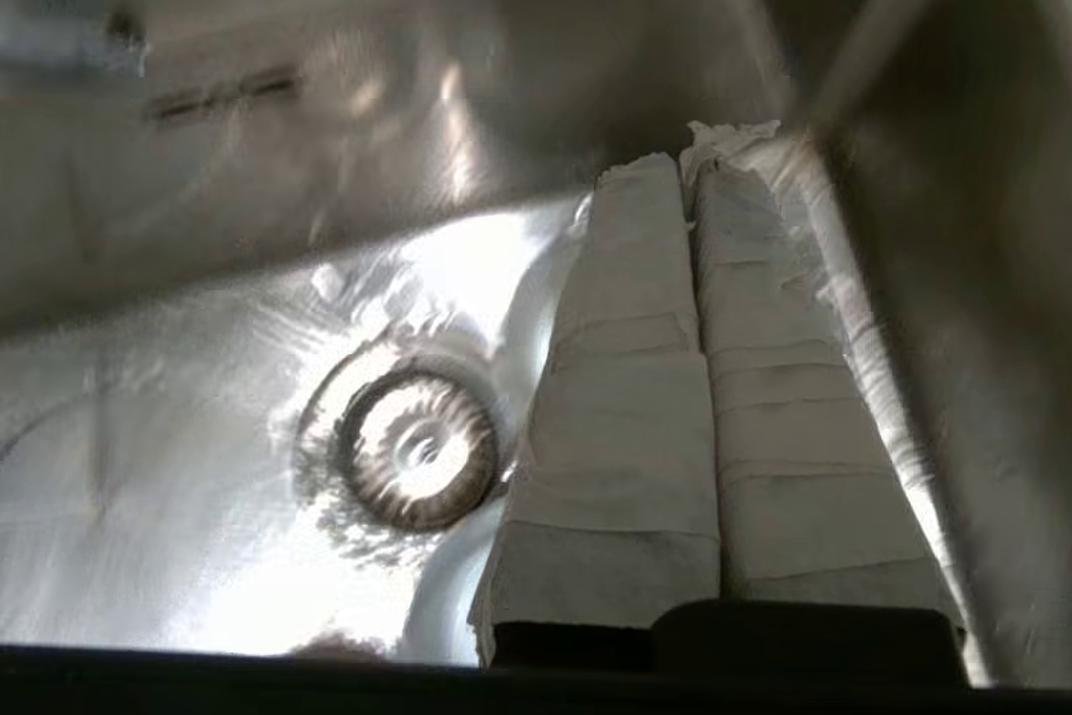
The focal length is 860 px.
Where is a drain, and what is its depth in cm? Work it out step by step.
Location: (418, 441)
Edge pixels: (360, 391), (476, 507)
Size in pixels = sqrt((476 - 360)^2 + (507 - 391)^2) = 164 px
Physical size: about 8.2 cm
Distance from the camera = focal length * physical size / size in pixels = 860 * 8.2 / 164 = 43.0 cm
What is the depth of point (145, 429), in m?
0.424
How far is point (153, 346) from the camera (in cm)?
43.0
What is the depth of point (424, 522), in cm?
41.5
